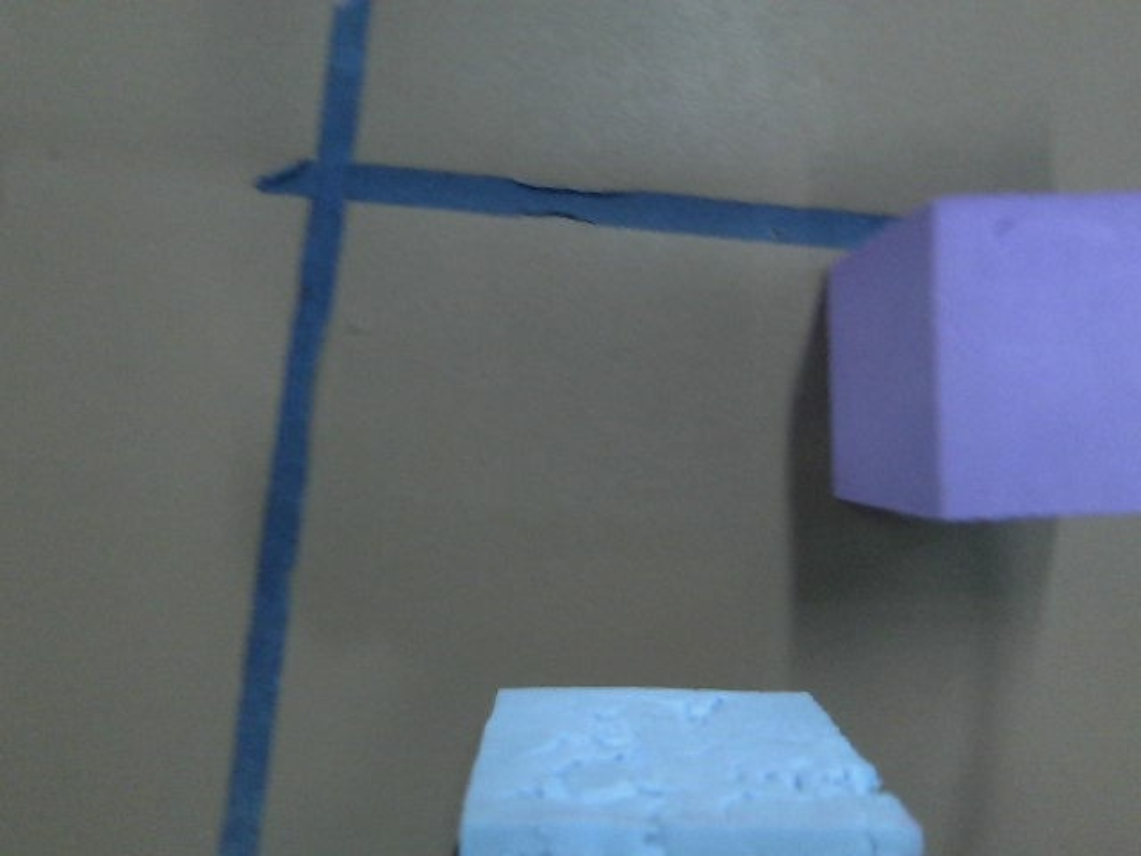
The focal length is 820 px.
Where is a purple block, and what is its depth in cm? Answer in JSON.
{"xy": [990, 357], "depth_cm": 15.0}
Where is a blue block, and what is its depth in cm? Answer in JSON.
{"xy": [687, 776], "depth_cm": 10.4}
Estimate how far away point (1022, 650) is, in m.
0.21
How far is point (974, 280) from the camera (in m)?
0.15
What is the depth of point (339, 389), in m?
0.21
